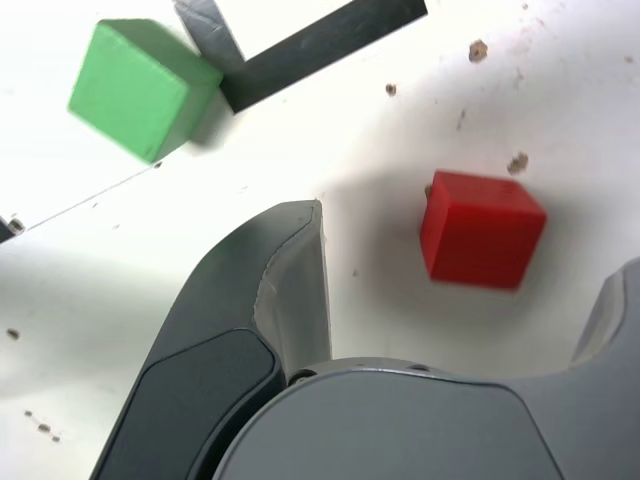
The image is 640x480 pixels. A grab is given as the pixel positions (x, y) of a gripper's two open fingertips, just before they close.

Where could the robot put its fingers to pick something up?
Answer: [[441, 285], [494, 135]]

